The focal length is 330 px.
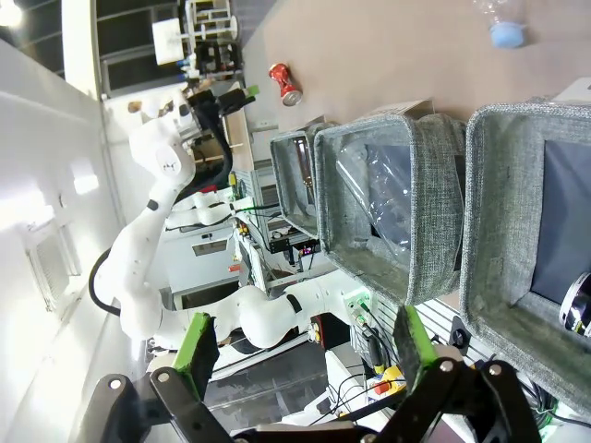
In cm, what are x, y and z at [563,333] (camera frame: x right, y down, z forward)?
(27.3, 10.8, 25.0)

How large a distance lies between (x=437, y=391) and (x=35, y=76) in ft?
13.45

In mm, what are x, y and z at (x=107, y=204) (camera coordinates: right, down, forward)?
(-2794, -343, 4415)

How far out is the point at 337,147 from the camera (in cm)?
57.5

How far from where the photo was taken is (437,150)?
1.049 feet

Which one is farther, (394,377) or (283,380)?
(283,380)

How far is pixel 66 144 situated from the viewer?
3.29 meters

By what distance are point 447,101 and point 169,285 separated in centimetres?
571.9

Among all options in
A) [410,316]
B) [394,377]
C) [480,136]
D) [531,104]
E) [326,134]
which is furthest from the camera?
[394,377]

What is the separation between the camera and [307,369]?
3.85 m

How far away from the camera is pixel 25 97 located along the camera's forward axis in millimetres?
2303

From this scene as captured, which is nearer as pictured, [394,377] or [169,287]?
[394,377]

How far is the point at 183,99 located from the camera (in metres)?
0.72

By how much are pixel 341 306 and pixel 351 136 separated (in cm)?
56.1

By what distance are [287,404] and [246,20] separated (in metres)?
4.78

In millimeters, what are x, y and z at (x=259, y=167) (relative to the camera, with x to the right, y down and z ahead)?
(-253, -410, 2249)

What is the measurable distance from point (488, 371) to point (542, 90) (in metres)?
0.28

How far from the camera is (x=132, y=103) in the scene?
15.497ft

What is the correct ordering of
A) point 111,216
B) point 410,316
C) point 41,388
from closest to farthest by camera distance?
1. point 410,316
2. point 41,388
3. point 111,216

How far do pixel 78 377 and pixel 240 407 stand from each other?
1.84 meters

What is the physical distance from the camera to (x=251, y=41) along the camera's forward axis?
12.584 ft

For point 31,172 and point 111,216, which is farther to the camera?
point 111,216

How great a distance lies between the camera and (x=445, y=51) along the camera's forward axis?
1.103ft
